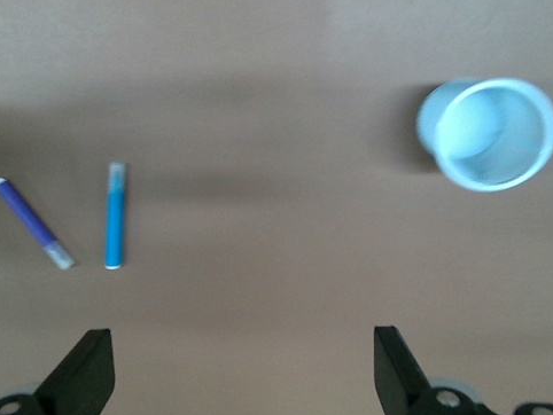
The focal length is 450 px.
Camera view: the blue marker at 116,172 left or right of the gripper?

left

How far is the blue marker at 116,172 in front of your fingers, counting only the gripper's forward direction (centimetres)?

34.5 cm

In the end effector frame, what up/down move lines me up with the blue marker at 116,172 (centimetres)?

2.2 cm up

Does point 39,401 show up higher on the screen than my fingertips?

no

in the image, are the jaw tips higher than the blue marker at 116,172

no

